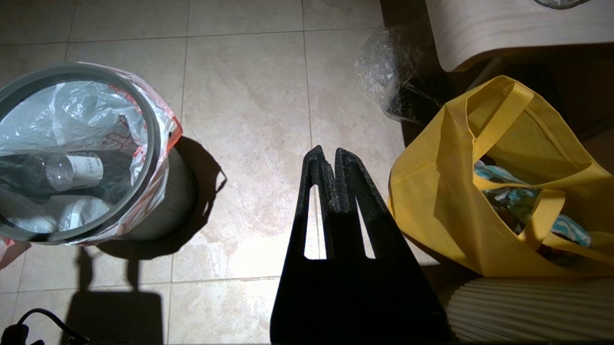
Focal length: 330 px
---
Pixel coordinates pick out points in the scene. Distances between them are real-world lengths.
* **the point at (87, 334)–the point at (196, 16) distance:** 77.7 cm
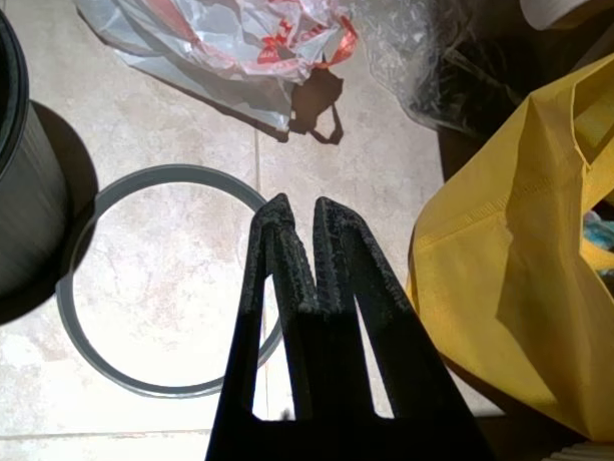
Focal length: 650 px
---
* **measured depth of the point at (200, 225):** 70.9 cm
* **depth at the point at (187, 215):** 71.2 cm
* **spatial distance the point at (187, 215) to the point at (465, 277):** 30.4 cm
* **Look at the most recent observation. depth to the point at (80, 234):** 69.3 cm
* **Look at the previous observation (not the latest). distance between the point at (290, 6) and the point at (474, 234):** 72.9 cm
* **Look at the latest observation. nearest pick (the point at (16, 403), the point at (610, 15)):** the point at (610, 15)
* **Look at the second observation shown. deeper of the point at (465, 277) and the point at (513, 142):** the point at (465, 277)
